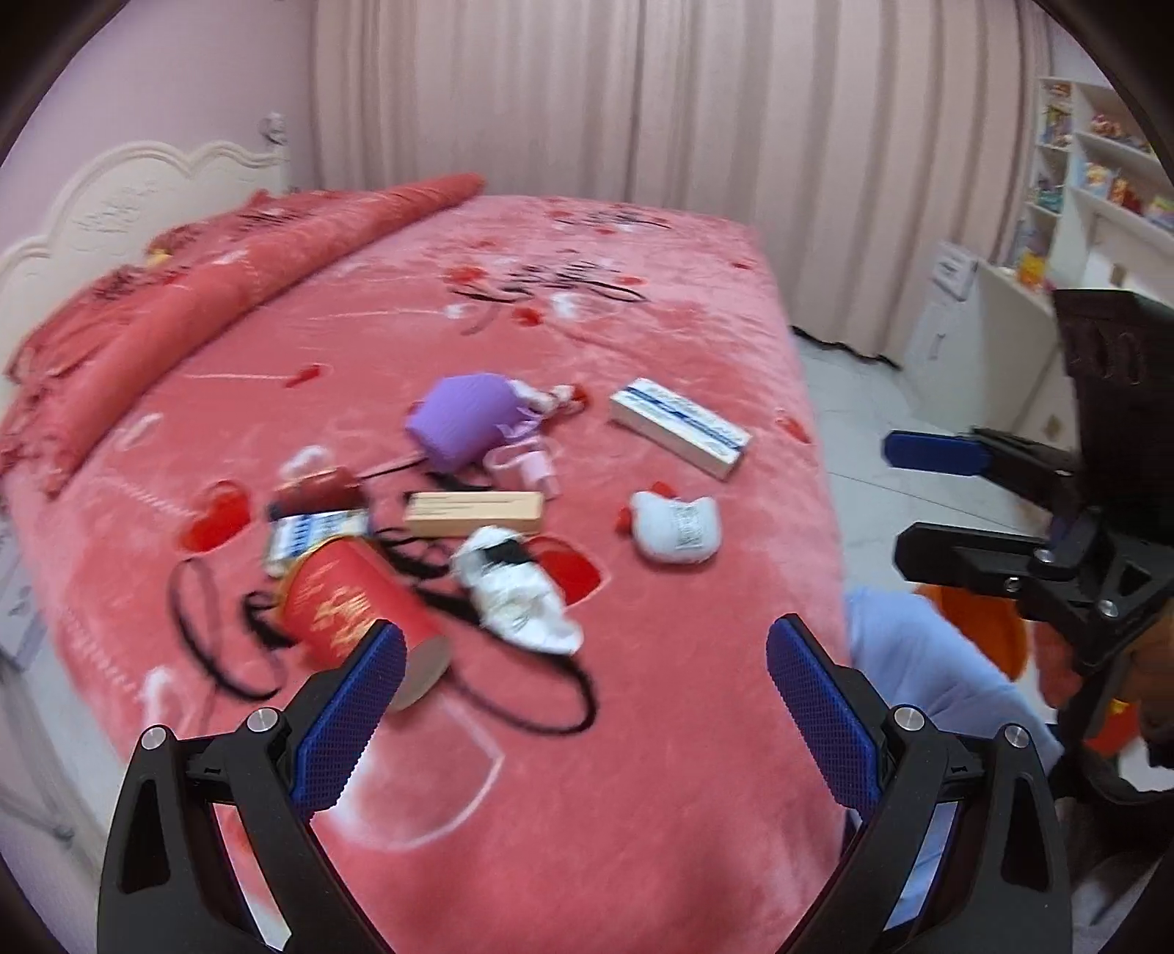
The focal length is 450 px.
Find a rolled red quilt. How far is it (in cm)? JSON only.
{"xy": [221, 294], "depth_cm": 54.9}
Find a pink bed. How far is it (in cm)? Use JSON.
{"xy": [661, 771], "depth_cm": 19.0}
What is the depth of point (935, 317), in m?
1.228
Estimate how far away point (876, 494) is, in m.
1.100
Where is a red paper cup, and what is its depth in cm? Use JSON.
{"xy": [345, 602], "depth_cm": 19.0}
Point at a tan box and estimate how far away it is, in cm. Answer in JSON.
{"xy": [474, 512], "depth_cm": 29.1}
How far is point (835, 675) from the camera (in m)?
0.080
